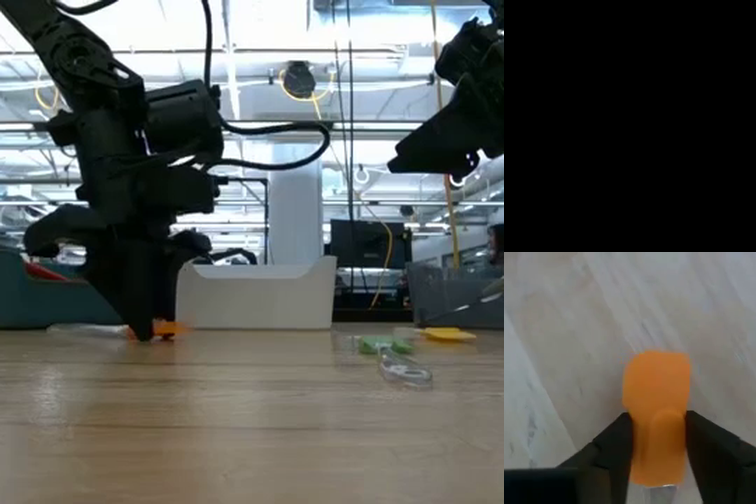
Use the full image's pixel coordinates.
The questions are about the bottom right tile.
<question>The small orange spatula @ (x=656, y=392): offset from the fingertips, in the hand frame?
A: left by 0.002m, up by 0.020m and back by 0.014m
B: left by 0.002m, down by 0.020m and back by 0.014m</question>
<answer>A: left by 0.002m, up by 0.020m and back by 0.014m</answer>
